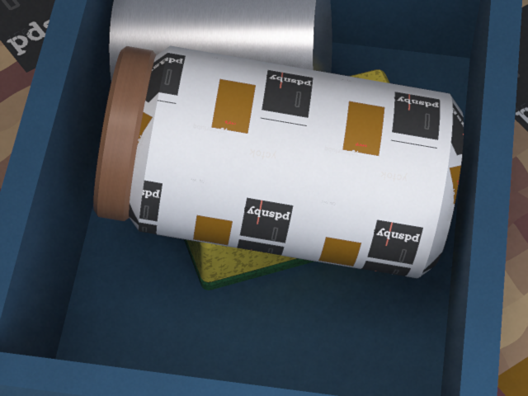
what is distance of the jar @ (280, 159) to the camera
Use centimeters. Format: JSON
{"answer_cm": 67.4}
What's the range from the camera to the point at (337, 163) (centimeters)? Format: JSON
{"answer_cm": 67.5}
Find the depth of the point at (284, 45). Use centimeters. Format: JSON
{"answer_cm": 73.8}
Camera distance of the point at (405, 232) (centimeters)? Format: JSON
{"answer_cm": 68.2}
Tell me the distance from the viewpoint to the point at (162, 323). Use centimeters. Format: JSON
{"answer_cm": 76.7}
